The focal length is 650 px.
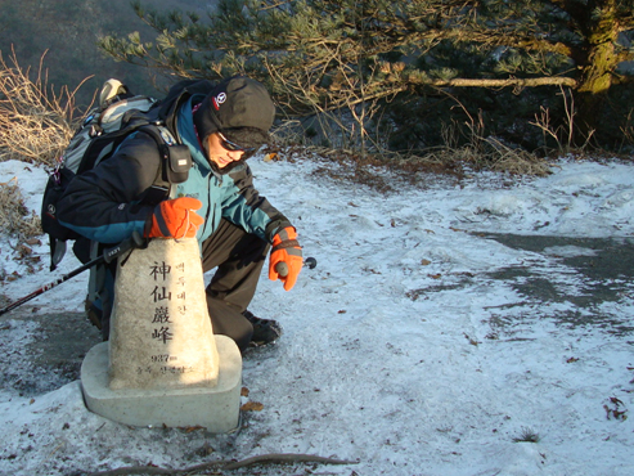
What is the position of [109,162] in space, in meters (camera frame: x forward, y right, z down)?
(2.39, -0.78, -0.28)

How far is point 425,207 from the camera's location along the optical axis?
18.4 ft

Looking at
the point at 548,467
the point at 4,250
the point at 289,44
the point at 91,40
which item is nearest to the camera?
the point at 548,467

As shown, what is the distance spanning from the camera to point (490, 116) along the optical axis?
9.12 m

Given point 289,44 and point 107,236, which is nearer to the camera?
point 107,236

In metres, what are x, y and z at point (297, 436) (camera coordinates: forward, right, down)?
(2.58, -0.08, 0.78)

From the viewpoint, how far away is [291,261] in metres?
2.85

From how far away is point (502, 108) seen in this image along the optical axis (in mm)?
9049

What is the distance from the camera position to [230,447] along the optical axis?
8.25 feet

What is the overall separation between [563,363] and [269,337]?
135 centimetres

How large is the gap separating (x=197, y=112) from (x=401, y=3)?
519cm

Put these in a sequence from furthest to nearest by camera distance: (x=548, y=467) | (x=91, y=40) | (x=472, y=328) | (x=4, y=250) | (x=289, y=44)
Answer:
(x=91, y=40), (x=289, y=44), (x=4, y=250), (x=472, y=328), (x=548, y=467)

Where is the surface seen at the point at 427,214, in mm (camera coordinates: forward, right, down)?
(5467, 882, -195)

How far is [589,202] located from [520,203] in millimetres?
562

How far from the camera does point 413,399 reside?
2833mm

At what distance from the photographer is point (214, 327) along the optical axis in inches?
119

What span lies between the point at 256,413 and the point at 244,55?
5.49 metres

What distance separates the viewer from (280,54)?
24.7ft

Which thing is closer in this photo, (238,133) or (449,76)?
(238,133)

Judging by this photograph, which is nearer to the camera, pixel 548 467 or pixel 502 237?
pixel 548 467

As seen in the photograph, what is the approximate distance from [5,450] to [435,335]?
2.06 metres

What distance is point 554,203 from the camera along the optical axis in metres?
5.72

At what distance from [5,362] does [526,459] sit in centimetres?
237
